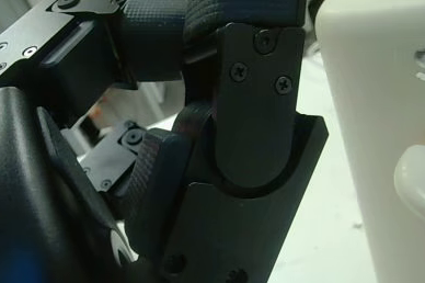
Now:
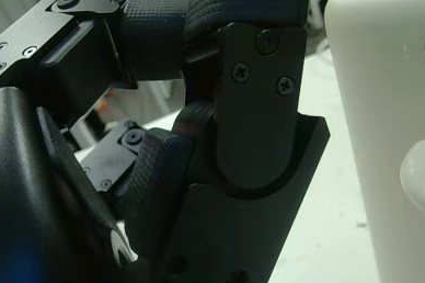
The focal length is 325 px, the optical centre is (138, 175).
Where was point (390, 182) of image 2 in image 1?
[384, 185]
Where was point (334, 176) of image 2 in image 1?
[329, 177]
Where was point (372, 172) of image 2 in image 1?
[367, 176]
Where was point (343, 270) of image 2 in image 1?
[341, 271]
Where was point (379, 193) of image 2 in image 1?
[374, 196]
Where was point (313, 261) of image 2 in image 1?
[311, 263]
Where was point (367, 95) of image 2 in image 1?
[360, 102]
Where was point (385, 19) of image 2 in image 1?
[375, 28]
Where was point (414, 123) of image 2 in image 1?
[406, 128]
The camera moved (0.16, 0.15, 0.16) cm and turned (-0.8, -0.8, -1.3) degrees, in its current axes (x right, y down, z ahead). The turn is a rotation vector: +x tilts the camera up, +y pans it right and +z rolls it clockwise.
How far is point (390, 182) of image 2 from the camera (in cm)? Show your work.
In image 1: (384, 185)
Lens distortion: small
Without the rotation = (384, 185) rotated by (0.8, 0.8, 1.3) degrees = (391, 186)
Disparity in y = 186 - 182 = 4 px, too small to triangulate
Depth ≈ 10.9 cm
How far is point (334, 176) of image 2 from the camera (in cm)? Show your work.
In image 1: (329, 177)
Lens distortion: small
Without the rotation = (329, 177) rotated by (0.8, 0.8, 1.3) degrees = (335, 177)
Disparity in x = 335 - 334 = 1 px, too small to triangulate
Depth ≈ 28.1 cm
